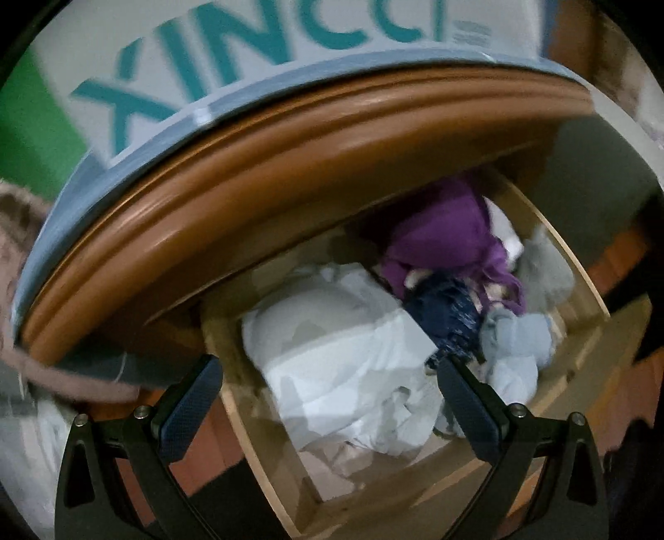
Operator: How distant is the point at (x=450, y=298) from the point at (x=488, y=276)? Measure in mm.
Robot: 61 millimetres
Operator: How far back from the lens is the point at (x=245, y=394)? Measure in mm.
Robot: 216 millimetres
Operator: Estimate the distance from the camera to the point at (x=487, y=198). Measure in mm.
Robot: 290 millimetres
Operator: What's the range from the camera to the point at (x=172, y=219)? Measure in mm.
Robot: 76 millimetres
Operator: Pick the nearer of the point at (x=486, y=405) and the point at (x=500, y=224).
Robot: The point at (x=486, y=405)
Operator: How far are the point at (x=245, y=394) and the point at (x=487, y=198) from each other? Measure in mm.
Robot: 376 millimetres
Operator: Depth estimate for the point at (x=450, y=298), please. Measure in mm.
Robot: 234 millimetres
